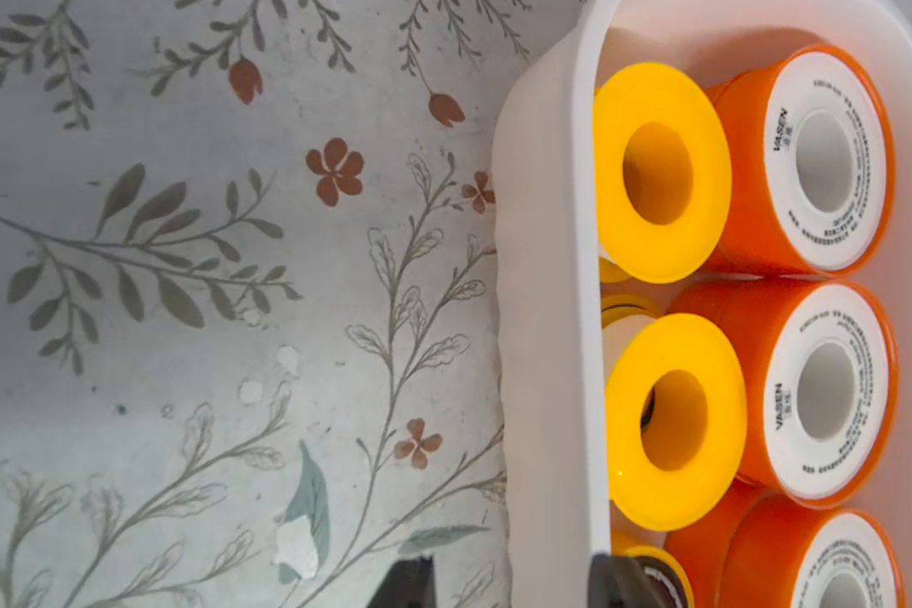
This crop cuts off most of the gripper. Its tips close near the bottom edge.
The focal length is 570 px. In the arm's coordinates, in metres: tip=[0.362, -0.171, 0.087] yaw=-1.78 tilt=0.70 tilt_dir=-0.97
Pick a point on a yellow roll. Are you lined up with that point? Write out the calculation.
Yellow roll: pixel (660, 136)
Spot straight below the gripper: (388, 456)
Error right in the image ≈ 0.070 m
Error up in the image ≈ 0.086 m
Image right, in the arm's axes = (cos(yaw), sin(yaw)) = (cos(-1.78), sin(-1.78)) = (-0.208, -0.978)
Image up, in the arm's axes = (-sin(yaw), cos(yaw)) = (0.978, -0.208)
Move = error right · image right + error up · image up = 0.070 · (-0.208, -0.978) + 0.086 · (0.978, -0.208) = (0.070, -0.086) m
New position = tip + move = (0.362, -0.171) + (0.070, -0.086) = (0.432, -0.257) m
Length of the move = √(0.070² + (-0.086)²) = 0.111 m
Lined up (within 0.02 m)? 0.111 ≥ 0.02, so no
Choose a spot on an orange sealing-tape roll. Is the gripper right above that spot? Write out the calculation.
Orange sealing-tape roll: pixel (801, 111)
Spot straight below the gripper: (388, 456)
Error right in the image ≈ 0.121 m
Error up in the image ≈ 0.097 m
Image right, in the arm's axes = (cos(yaw), sin(yaw)) = (cos(-1.78), sin(-1.78)) = (-0.208, -0.978)
Image up, in the arm's axes = (-sin(yaw), cos(yaw)) = (0.978, -0.208)
Move = error right · image right + error up · image up = 0.121 · (-0.208, -0.978) + 0.097 · (0.978, -0.208) = (0.070, -0.139) m
New position = tip + move = (0.362, -0.171) + (0.070, -0.139) = (0.432, -0.310) m
Length of the move = √(0.070² + (-0.139)²) = 0.156 m
Lined up (within 0.02 m)? 0.156 ≥ 0.02, so no
